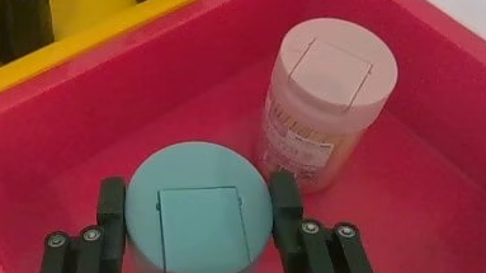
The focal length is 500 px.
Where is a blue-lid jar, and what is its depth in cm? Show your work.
Location: (198, 216)
Edge pixels: (124, 214), (272, 214)
Span in the image = 272 - 124 = 148 px
Physical span ~ 4.6 cm
Depth = focal length * physical span / span in the image = 500 * 4.6 / 148 = 15.5 cm
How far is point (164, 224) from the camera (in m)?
0.153
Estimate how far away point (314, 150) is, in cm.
21.8
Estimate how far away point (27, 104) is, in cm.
20.3
